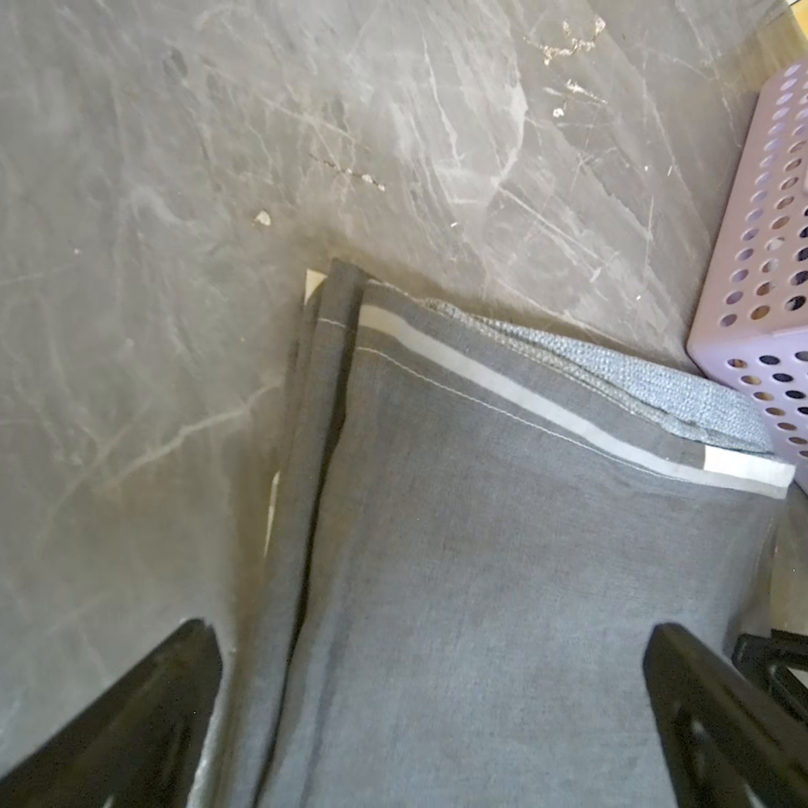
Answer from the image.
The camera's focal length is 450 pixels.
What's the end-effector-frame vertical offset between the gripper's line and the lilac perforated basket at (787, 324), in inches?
Relative to where the jaws point in the wrist view, the lilac perforated basket is 0.8 in up.
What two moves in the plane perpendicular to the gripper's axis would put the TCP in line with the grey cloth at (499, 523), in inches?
To center the grey cloth at (499, 523) on the tool axis, the gripper moves 1.0 in right and 0.9 in down.
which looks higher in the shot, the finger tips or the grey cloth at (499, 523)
The grey cloth at (499, 523) is higher in the shot.
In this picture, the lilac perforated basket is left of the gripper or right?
In the photo, the lilac perforated basket is found to the right of the gripper.
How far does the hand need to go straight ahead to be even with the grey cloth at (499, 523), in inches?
Along where the gripper points, the separation between its tips and the grey cloth at (499, 523) is 2.4 in.
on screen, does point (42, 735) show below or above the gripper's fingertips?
In the shot, point (42, 735) is below the gripper's fingertips.
